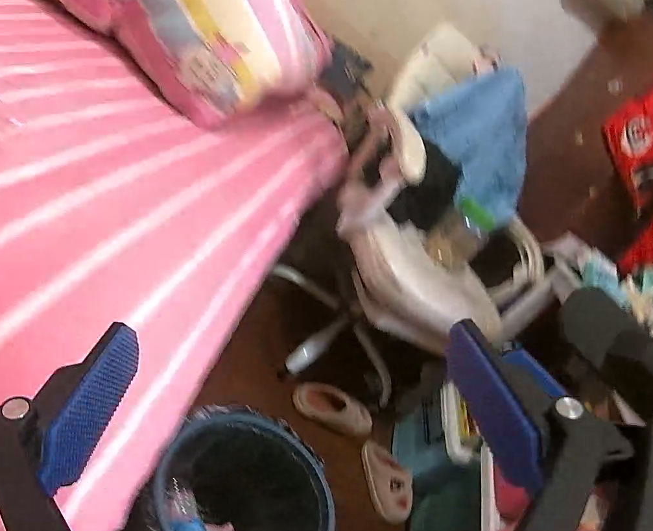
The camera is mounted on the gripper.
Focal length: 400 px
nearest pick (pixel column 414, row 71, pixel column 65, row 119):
pixel column 65, row 119
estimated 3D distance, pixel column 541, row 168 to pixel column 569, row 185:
0.237 m
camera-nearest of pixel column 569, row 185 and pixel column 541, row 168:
pixel column 569, row 185
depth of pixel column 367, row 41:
1.597 m
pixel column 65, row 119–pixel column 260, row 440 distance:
0.540 m
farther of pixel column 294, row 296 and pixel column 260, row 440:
pixel column 294, row 296
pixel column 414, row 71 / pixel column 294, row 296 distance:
0.858 m
